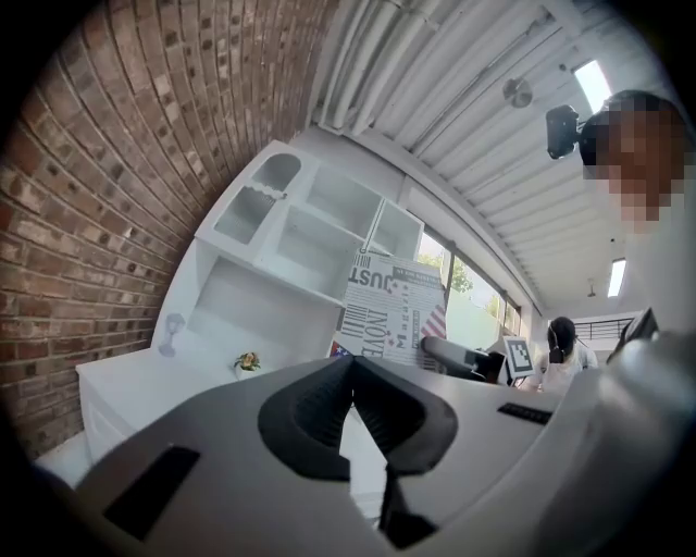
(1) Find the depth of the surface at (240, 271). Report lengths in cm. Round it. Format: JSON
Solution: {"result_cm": 79}
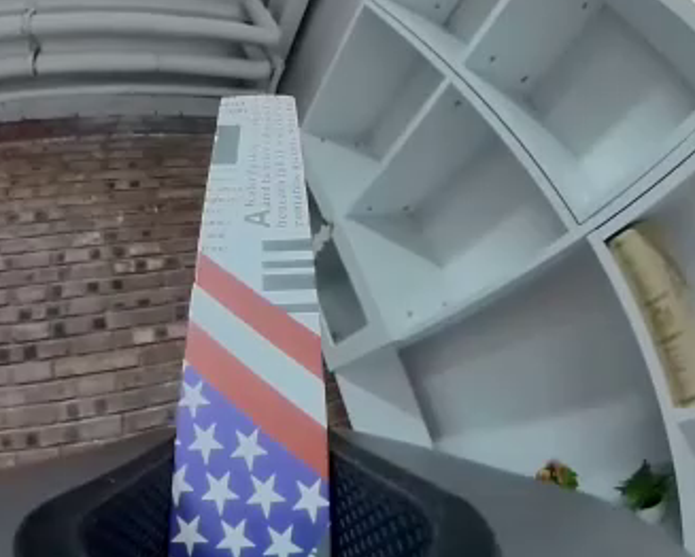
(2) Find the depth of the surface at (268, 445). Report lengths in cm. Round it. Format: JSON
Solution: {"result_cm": 8}
